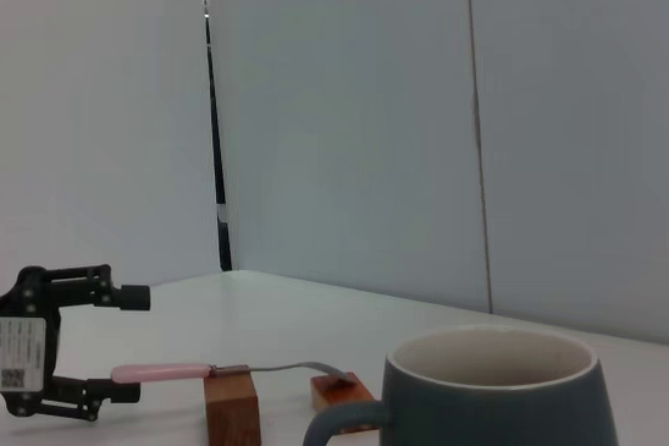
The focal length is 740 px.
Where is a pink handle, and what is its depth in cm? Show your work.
Pixel: (127, 373)
Endpoints: (111, 375), (210, 369)
Size in the image = √((210 - 111)² + (375 - 369)²) = 99 px
Actual size ≈ 6.2 cm
Distance = focal length × actual size / size in the image = 740 × 6.2 / 99 = 46.3 cm
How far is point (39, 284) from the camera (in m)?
0.436
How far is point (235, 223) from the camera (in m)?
0.974
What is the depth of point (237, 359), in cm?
59.5
